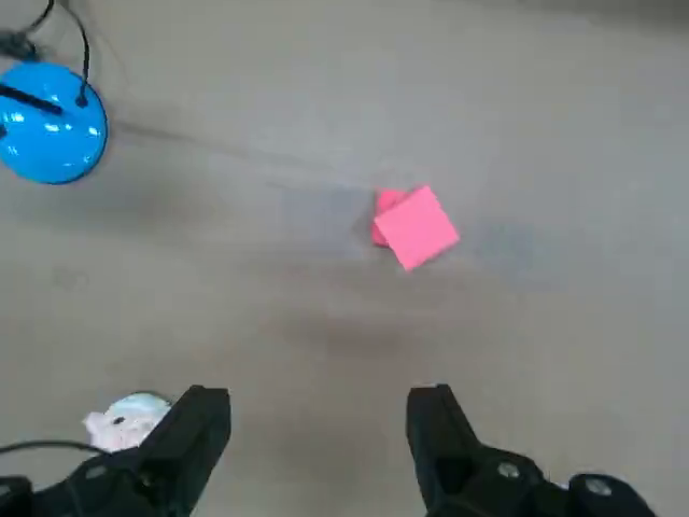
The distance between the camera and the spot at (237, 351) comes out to 21.0 inches.
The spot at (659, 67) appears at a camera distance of 19.3 inches.
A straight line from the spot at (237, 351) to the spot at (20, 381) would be 11.4 inches long.
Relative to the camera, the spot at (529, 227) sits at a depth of 20.2 inches.
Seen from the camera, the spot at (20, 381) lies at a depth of 21.3 inches.
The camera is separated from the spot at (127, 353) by 21.1 inches.
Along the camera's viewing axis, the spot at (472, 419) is 21.6 inches out.
